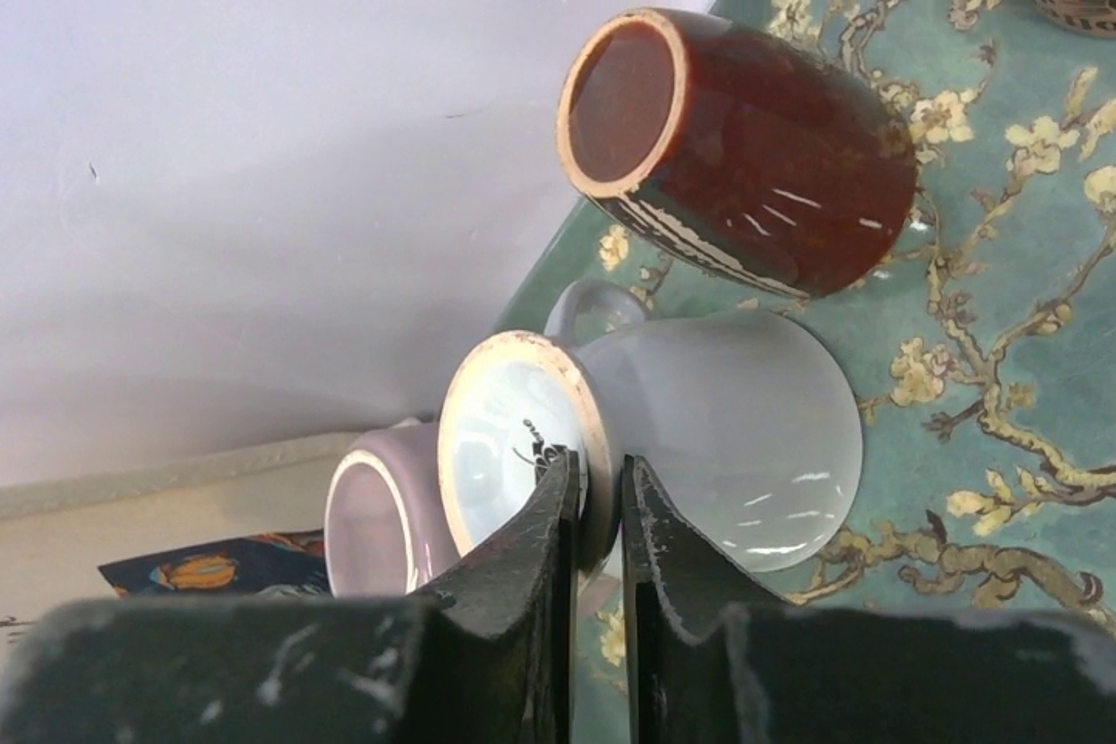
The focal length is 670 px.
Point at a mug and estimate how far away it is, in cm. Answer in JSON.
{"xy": [735, 148], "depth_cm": 14.6}
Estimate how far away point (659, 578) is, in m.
0.080
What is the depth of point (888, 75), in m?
0.194
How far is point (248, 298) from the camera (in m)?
0.278
